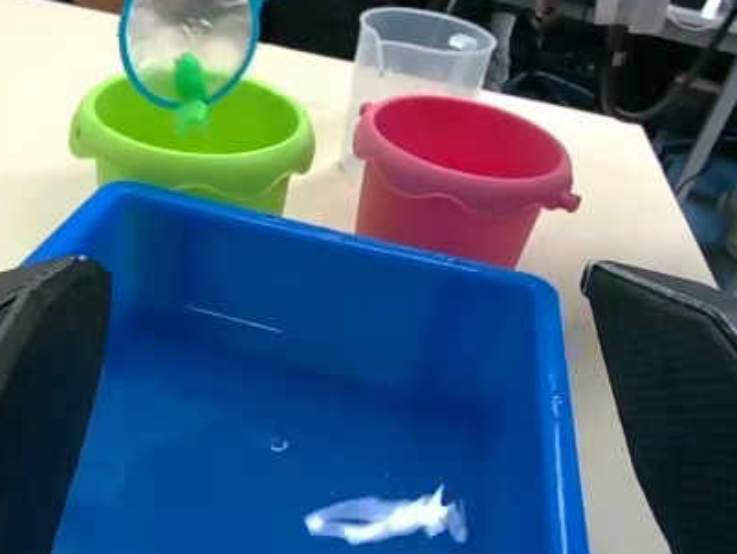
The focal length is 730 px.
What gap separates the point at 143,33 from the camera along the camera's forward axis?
340 millimetres

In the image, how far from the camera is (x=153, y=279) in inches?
12.68

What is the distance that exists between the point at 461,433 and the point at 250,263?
115 millimetres

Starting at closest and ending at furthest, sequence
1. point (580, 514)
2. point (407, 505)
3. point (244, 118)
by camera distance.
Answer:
point (580, 514) → point (407, 505) → point (244, 118)

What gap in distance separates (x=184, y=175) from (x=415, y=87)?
233 millimetres

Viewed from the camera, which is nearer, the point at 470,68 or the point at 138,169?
the point at 138,169

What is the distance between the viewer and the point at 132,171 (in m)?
0.320

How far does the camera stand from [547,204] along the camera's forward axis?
356mm

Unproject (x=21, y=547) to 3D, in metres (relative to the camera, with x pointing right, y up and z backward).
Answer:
(-0.032, -0.025, -0.065)

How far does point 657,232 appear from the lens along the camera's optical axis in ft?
1.793

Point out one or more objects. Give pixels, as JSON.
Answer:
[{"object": "clear cup", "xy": [422, 70]}]

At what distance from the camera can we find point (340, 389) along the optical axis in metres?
0.322

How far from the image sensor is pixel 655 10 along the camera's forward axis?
320 mm

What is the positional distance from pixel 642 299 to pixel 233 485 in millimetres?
219

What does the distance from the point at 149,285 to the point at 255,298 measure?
0.165ft

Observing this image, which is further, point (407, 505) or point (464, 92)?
point (464, 92)

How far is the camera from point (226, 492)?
0.887ft

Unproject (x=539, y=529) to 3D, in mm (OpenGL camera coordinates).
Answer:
(48, -71, -214)
